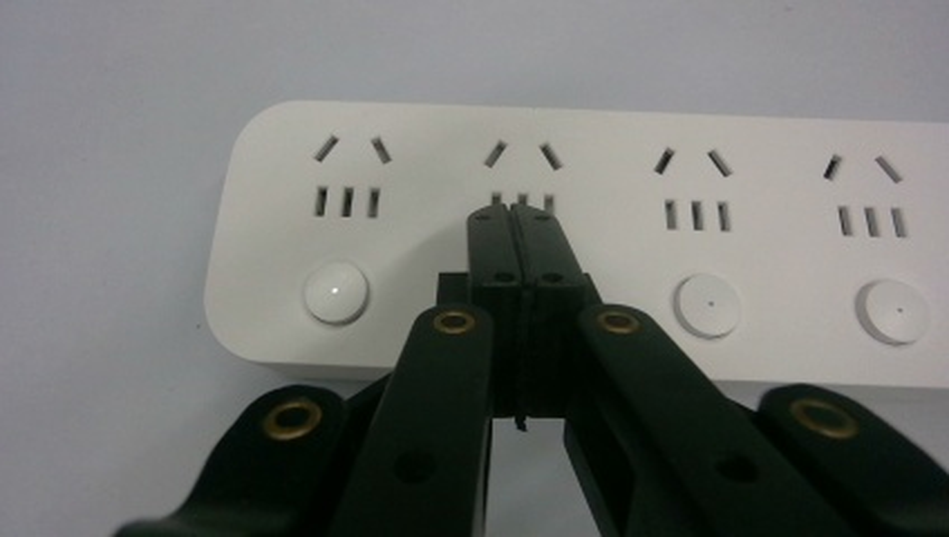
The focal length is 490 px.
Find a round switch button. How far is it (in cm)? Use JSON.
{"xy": [336, 285], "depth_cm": 11.1}
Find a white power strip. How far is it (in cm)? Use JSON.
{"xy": [755, 227], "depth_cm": 11.6}
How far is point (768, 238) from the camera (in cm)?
11.6
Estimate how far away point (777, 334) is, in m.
0.109
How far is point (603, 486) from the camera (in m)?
0.070
